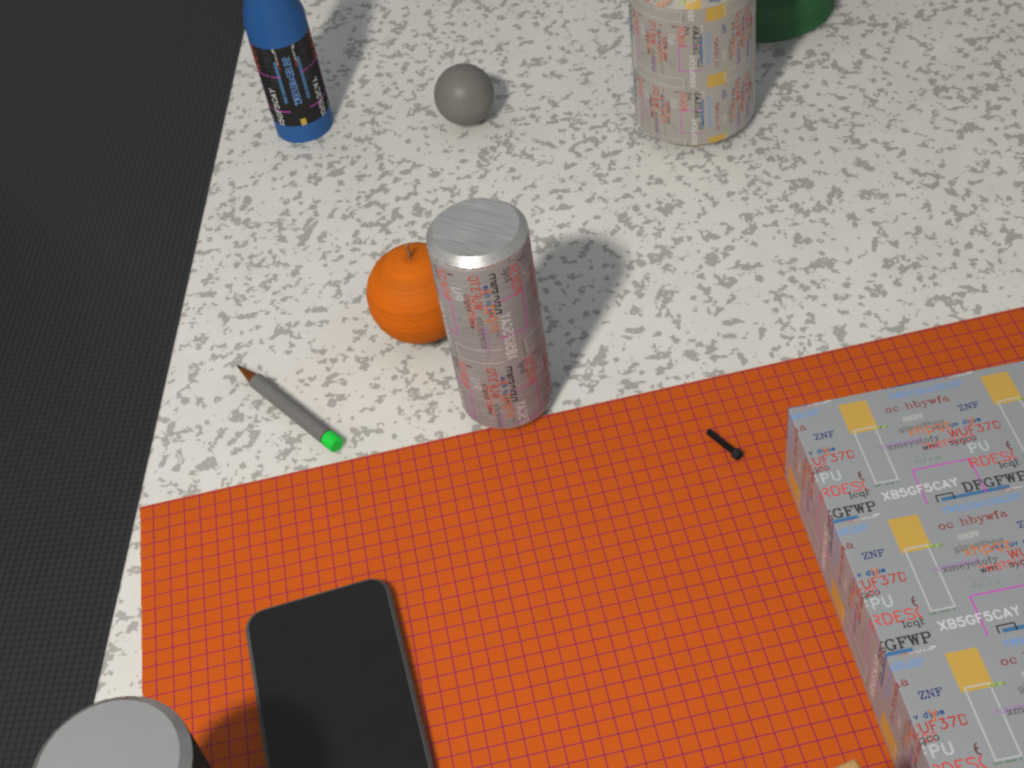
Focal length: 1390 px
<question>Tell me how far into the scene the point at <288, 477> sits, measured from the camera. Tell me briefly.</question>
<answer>Approximately 79.0cm.</answer>
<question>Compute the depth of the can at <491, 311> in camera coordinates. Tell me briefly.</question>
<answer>Maybe 72.0cm.</answer>
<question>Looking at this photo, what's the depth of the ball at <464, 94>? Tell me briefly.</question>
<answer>Estimated at 95.8cm.</answer>
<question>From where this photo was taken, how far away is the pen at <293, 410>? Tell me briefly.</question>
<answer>Close to 81.4cm.</answer>
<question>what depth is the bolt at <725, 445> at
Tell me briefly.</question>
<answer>Approximately 76.2cm.</answer>
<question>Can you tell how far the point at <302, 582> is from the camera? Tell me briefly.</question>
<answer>The point at <302, 582> sits about 74.1cm away.</answer>
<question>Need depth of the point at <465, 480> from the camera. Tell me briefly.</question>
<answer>I'd say 77.3cm.</answer>
